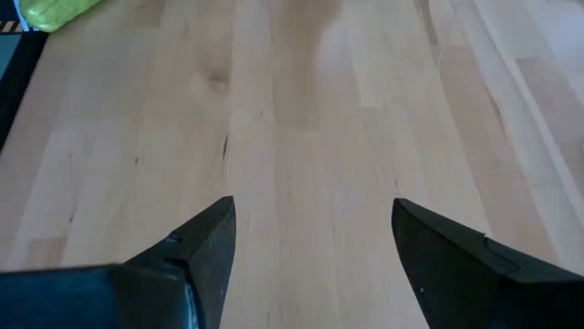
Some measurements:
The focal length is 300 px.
Prompt: Determine the left-right offset of the green fruit from the fingertips. Tell me briefly.
Response: 30.5 centimeters left.

Prompt: Along the gripper's pointing direction, how far is the fingertip plane from the green fruit? Tell me briefly.
Response: The green fruit: 29.7 centimeters.

